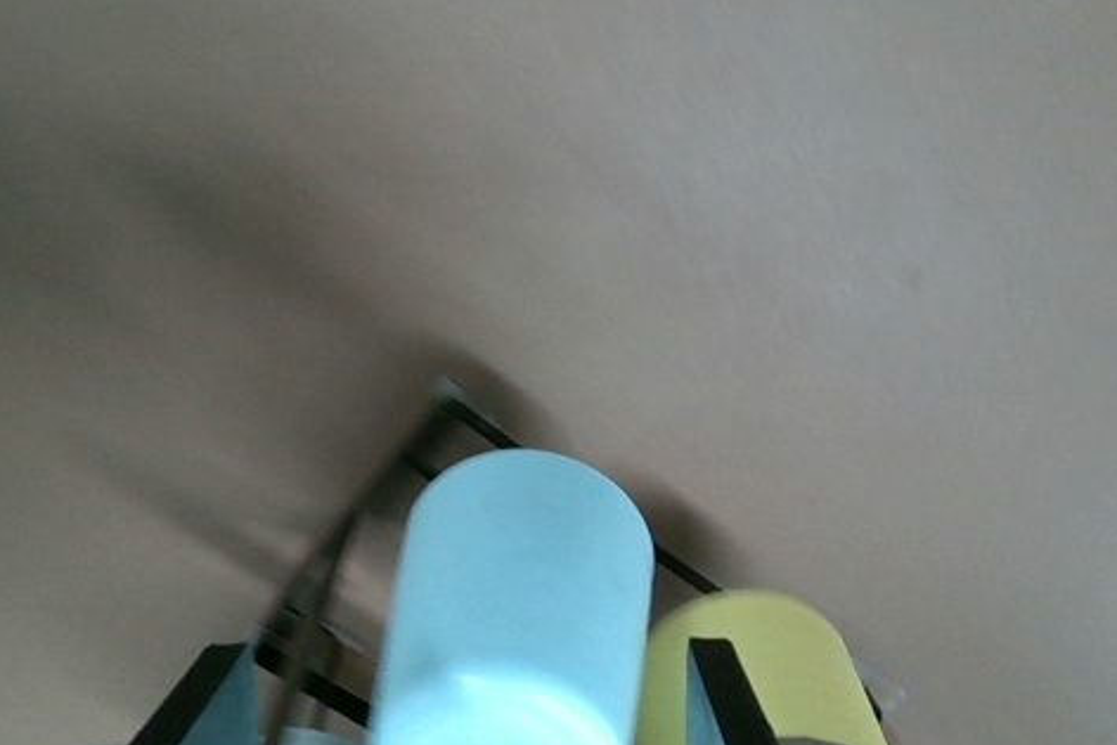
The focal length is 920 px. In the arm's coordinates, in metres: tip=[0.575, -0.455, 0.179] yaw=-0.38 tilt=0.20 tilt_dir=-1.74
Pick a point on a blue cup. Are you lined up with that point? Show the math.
Blue cup: pixel (512, 663)
Going straight down, the gripper lands at: (477, 472)
Gap right in the image ≈ 0.007 m
Gap up in the image ≈ -0.019 m
Image right, in the arm's axes = (cos(yaw), sin(yaw)) = (cos(-0.38), sin(-0.38)) = (0.929, -0.371)
Image up, in the arm's axes = (-sin(yaw), cos(yaw)) = (0.371, 0.929)
Move = gap right · image right + gap up · image up = 0.007 · (0.929, -0.371) + (-0.019) · (0.371, 0.929) = (-0.001, -0.020) m
Goal = tip + move = (0.575, -0.455) + (-0.001, -0.020) = (0.574, -0.475) m
Distance to move = √((-0.001)² + (-0.020)²) = 0.02002 m
Lined up (within 0.02 m)? 0.02002 ≥ 0.02, so no
